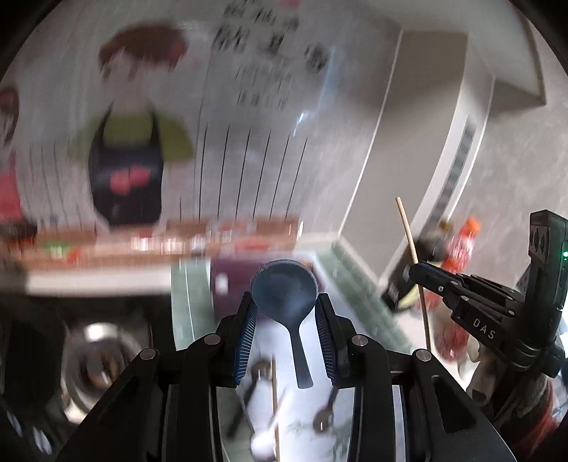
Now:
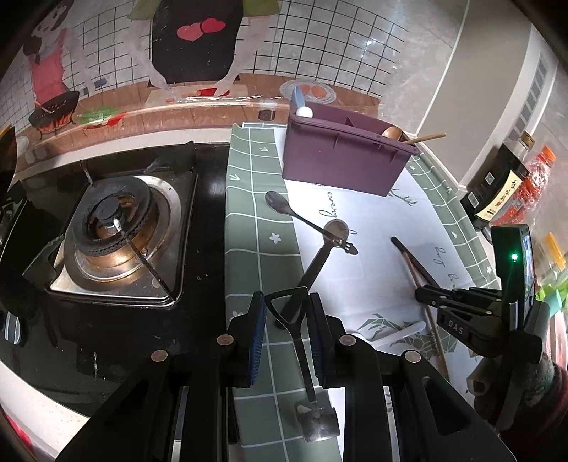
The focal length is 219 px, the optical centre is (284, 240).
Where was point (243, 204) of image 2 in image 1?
hidden
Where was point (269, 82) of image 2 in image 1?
[196, 223]
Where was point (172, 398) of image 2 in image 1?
on the gripper
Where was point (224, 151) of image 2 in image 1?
[167, 299]
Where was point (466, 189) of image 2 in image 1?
[386, 284]
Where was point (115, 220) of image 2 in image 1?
[102, 374]
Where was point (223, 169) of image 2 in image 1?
[168, 319]
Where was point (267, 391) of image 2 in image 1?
out of view
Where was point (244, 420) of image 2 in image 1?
out of view
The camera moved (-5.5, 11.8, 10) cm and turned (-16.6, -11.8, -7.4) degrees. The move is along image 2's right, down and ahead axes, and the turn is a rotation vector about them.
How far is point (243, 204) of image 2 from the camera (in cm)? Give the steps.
In image 1: hidden, so can't triangulate
Estimated depth ≈ 26.3 cm
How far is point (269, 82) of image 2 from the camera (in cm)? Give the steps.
In image 1: (196, 223)
Lens distortion: too large to triangulate
Estimated depth ≈ 33.9 cm
